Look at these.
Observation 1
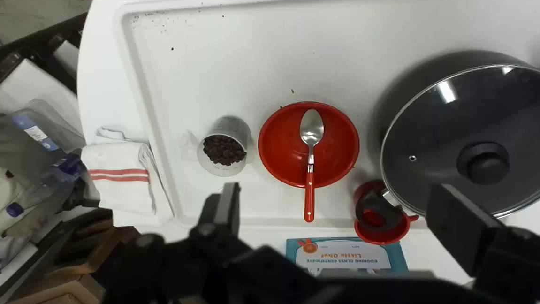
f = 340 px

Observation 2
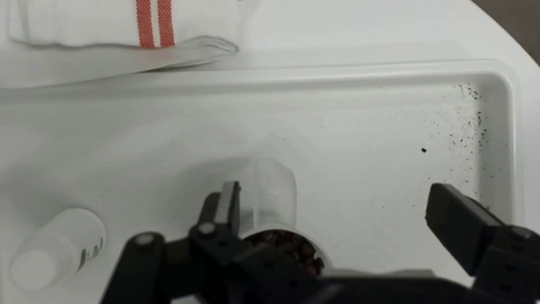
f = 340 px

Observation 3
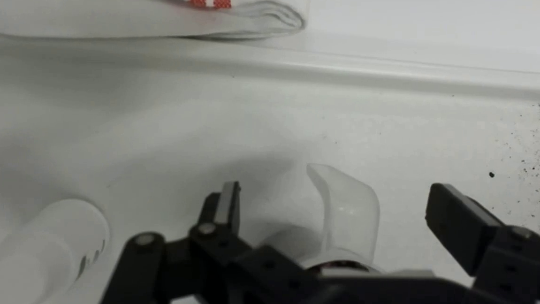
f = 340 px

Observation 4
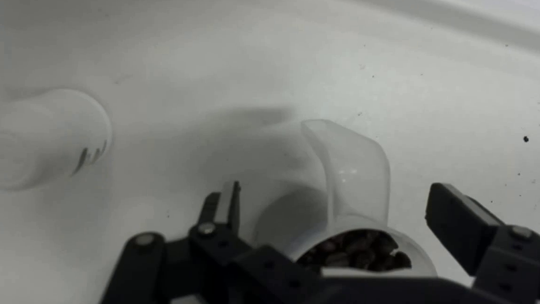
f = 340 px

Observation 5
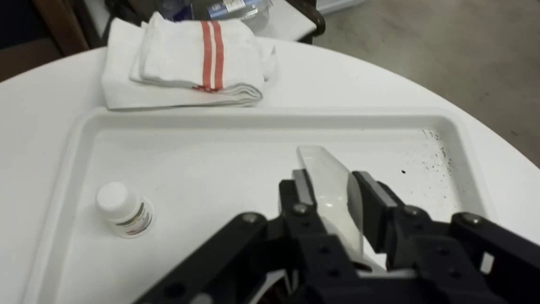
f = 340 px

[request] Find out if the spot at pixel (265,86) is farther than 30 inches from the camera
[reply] No
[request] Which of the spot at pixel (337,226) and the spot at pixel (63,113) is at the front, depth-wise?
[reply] The spot at pixel (337,226)
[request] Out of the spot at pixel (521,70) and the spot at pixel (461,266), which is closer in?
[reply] The spot at pixel (461,266)
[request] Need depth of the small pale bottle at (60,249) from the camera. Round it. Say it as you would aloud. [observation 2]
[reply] Nine inches
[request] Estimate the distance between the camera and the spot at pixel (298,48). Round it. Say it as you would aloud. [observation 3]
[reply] Ten inches
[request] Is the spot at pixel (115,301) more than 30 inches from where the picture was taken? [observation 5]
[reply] No
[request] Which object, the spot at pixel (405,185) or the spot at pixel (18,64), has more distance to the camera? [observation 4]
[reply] The spot at pixel (405,185)
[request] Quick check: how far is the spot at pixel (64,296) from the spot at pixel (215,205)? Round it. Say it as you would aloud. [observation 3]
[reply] Six inches
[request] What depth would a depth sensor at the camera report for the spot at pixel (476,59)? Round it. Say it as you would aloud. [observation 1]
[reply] Nineteen inches
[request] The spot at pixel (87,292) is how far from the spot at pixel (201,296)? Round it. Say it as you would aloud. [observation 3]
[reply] Six inches
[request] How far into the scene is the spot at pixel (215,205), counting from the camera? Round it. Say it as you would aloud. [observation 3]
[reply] Five inches
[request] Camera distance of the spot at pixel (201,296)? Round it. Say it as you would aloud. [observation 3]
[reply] Four inches
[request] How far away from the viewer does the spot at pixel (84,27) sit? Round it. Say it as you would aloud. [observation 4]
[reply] Seven inches
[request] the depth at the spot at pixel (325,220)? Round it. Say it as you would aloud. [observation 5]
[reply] Six inches
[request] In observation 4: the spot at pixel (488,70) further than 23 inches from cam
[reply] No
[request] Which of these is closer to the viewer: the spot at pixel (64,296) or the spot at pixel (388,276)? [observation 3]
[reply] The spot at pixel (388,276)
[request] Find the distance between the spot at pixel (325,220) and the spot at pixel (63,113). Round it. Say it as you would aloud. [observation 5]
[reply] Sixteen inches
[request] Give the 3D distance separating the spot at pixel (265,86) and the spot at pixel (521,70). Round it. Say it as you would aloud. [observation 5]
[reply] Sixty-eight inches
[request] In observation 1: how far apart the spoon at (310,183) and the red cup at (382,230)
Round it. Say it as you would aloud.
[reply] Seven inches
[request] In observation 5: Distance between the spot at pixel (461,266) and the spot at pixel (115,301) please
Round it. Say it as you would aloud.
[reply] Thirteen inches
